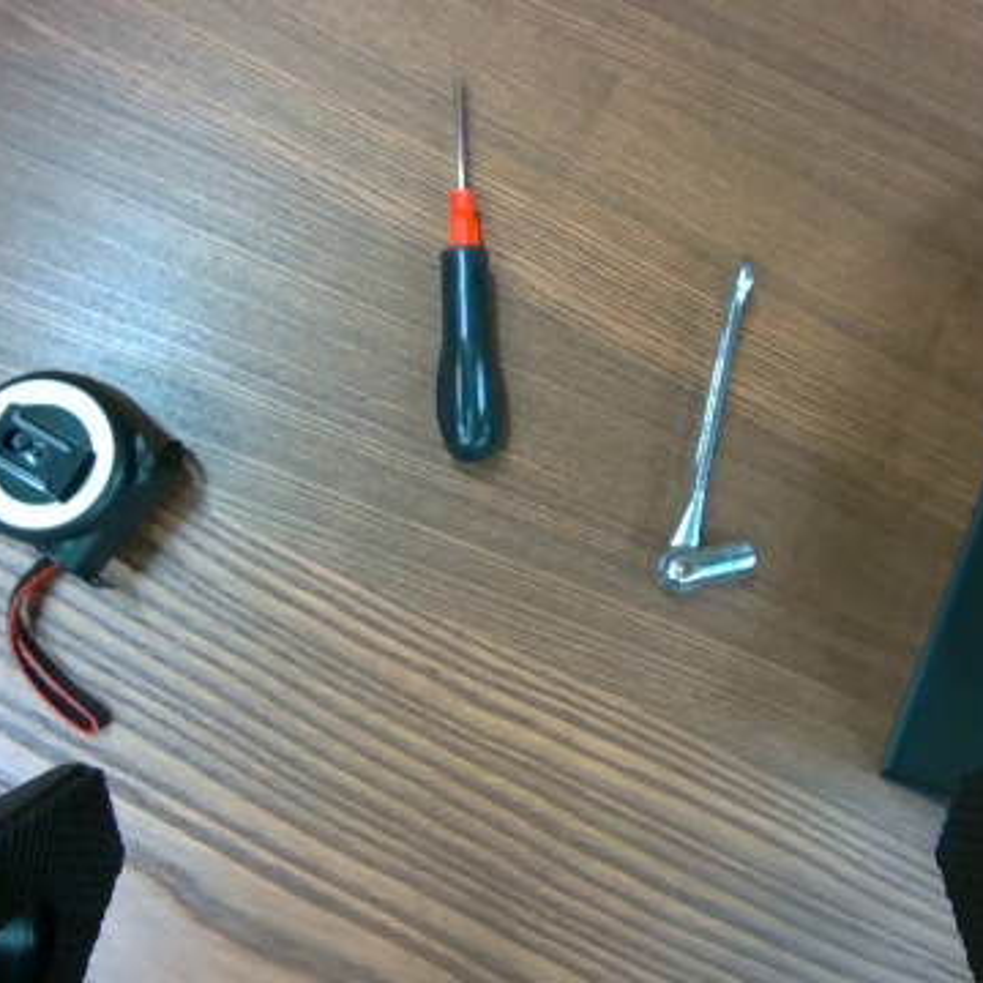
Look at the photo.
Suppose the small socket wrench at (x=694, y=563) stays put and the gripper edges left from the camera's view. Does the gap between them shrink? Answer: No.
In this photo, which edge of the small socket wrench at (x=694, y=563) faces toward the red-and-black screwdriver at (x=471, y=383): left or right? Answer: Left.
